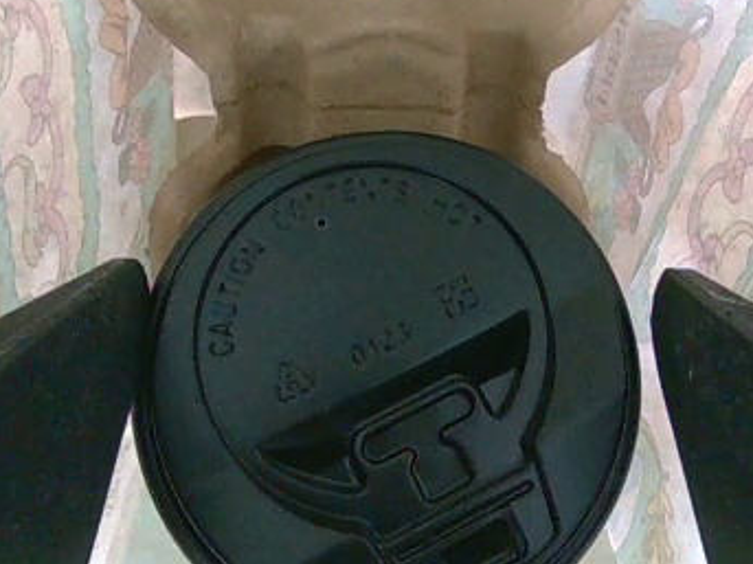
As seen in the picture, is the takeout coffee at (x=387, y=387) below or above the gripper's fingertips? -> below
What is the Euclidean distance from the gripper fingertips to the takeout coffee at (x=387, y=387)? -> about 1.8 cm
